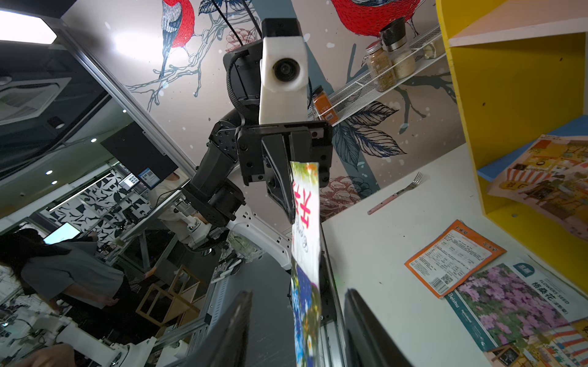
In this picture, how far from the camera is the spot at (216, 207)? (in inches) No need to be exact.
19 in
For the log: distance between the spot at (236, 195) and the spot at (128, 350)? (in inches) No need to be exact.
33 in
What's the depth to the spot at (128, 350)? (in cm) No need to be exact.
82 cm
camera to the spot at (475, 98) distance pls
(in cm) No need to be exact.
37 cm
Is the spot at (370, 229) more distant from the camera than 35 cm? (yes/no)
Yes
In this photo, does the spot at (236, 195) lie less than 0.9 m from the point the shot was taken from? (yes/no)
Yes
